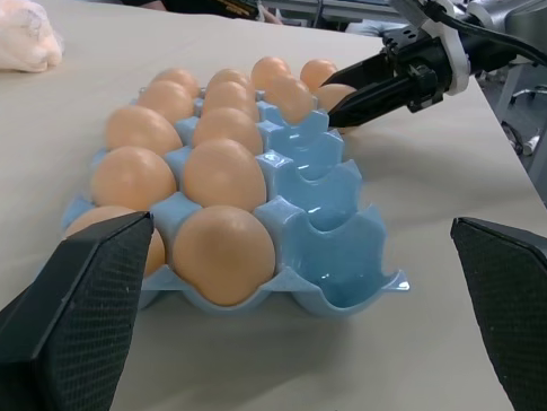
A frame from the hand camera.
Q: Give me the depth of the surface at <42, 326>.
Options: 4.0 centimeters | 9.0 centimeters | 6.0 centimeters
A: 6.0 centimeters
Q: how about the surface at <493, 186>, is it farther than 70 centimeters from the camera
Options: No | Yes
A: No
Q: What's the 3D distance the surface at <310, 140> to the surface at <130, 323>?
Options: 10.8 centimeters | 20.5 centimeters
A: 20.5 centimeters
Q: Work out how far the surface at <115, 258> is from the camera's viewpoint.
Options: 8.1 centimeters | 13.0 centimeters | 5.1 centimeters
A: 8.1 centimeters
Q: How much distance lies between the surface at <531, 403> and the surface at <481, 255>, point to point?
Options: 5.9 centimeters | 2.9 centimeters
A: 2.9 centimeters
Q: how much further back is the surface at <310, 140> compared to the surface at <531, 403>
Options: 40.4 centimeters | 81.1 centimeters | 162.7 centimeters | 20.1 centimeters
A: 20.1 centimeters
Q: Depth of the surface at <481, 255> from the viewer?
Options: 5.2 centimeters | 2.9 centimeters | 9.2 centimeters
A: 9.2 centimeters
